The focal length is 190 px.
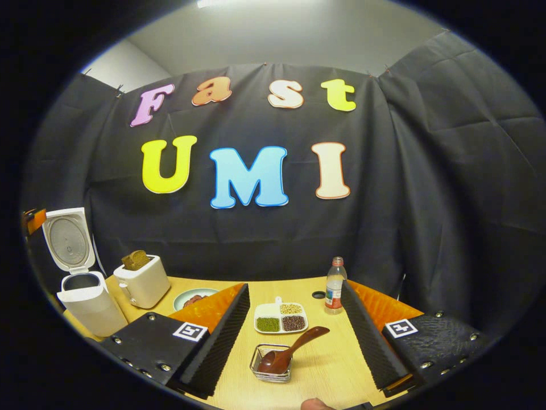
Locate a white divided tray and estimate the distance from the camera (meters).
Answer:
[280, 318], 0.425 meters

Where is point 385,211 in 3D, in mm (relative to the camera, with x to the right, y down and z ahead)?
(507, 32, 709)

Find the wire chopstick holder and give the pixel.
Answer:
(274, 378)

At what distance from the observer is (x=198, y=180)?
770 mm

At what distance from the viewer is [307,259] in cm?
78.1

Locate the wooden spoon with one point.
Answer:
[292, 350]

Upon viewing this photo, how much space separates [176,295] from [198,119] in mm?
895

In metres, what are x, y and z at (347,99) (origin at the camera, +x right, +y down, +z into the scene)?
(0.395, -0.681, 0.798)

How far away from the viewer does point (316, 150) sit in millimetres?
782

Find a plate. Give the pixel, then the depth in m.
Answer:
[180, 299], 0.496 m

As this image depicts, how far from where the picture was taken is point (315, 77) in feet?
2.599

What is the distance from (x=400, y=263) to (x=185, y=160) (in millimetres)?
1113

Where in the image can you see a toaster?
[143,280]

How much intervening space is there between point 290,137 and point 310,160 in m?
0.153

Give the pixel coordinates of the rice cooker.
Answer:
[87,302]

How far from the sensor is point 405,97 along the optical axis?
0.618 metres

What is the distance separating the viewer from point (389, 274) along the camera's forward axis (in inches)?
25.00

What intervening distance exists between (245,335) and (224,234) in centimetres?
49.8

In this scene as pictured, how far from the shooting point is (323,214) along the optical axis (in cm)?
78.2

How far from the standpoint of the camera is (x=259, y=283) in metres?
0.664
